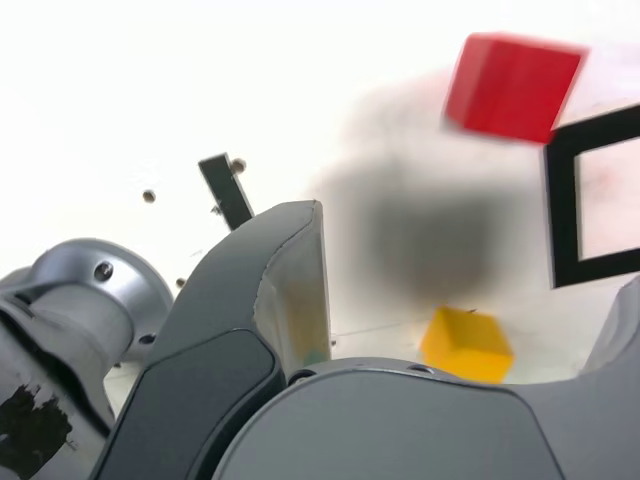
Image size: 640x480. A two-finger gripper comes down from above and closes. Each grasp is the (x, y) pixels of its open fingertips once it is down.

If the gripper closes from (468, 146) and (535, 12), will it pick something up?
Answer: Yes

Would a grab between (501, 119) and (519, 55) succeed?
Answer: No

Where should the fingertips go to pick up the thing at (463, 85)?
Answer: [[422, 124], [580, 46]]

